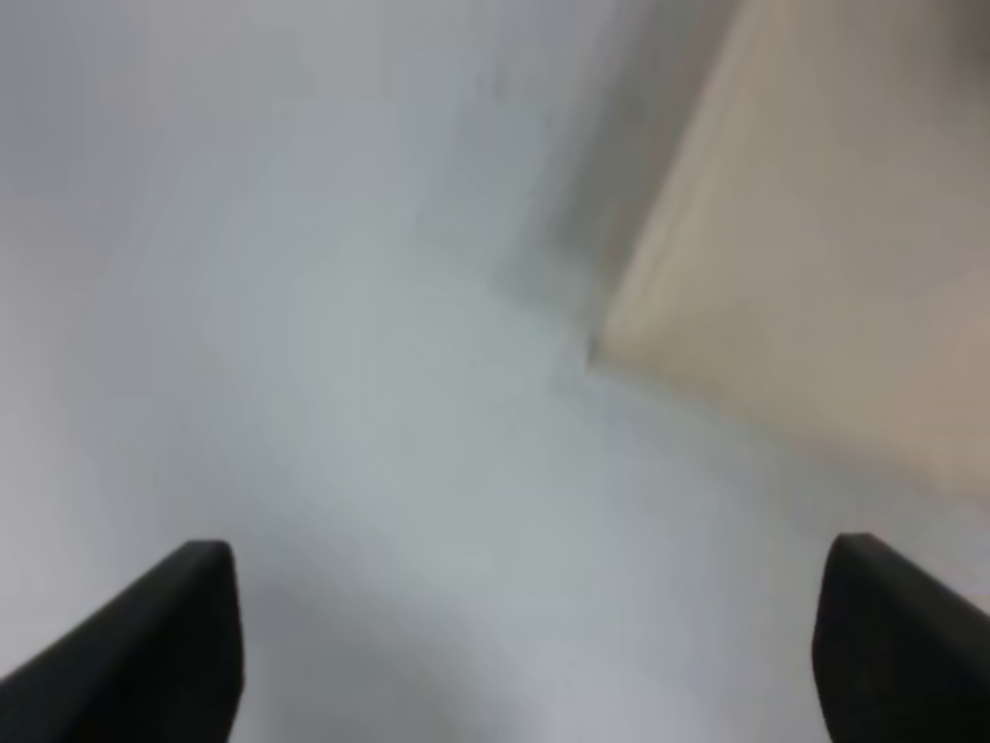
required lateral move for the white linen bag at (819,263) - Right.
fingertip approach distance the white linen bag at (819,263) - 22.8 cm.
